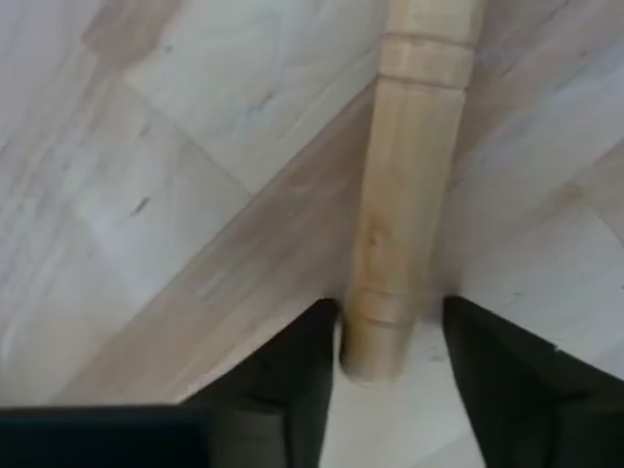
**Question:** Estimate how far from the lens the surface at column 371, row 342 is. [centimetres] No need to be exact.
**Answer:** ~9 cm.

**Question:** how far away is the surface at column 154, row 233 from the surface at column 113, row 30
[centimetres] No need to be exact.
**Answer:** ~4 cm.

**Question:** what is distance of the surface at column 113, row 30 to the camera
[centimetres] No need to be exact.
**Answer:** ~8 cm.

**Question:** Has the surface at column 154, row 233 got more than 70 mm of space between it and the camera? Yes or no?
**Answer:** Yes.

